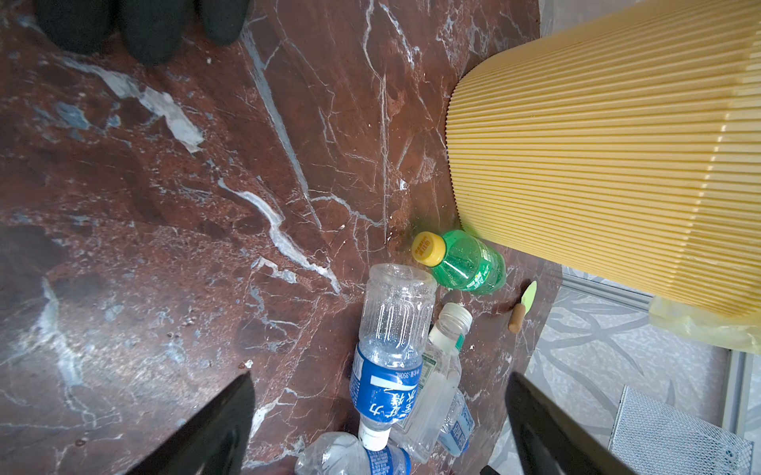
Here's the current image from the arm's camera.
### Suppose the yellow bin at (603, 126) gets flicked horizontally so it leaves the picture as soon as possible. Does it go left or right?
right

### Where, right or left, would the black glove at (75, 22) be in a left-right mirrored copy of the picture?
right

